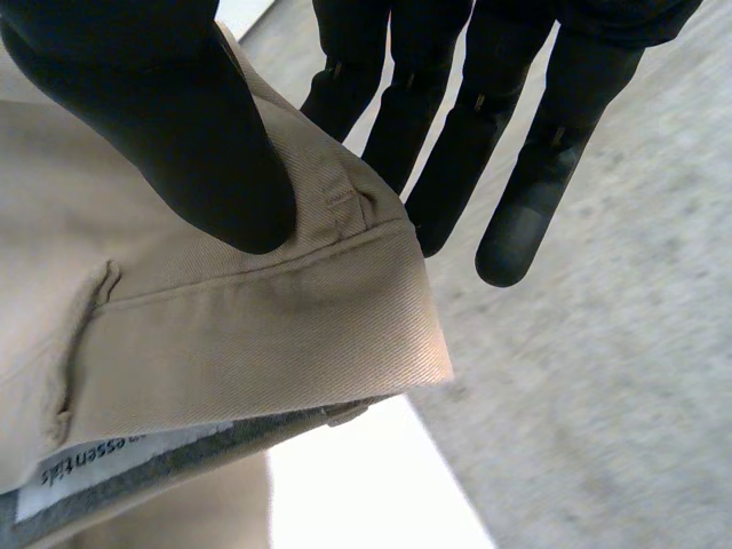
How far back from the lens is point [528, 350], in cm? 60 centimeters
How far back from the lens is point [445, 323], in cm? 66 centimeters
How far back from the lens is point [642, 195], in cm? 56 centimeters
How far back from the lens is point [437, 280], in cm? 67 centimeters
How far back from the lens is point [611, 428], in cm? 55 centimeters
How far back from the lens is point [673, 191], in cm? 55 centimeters
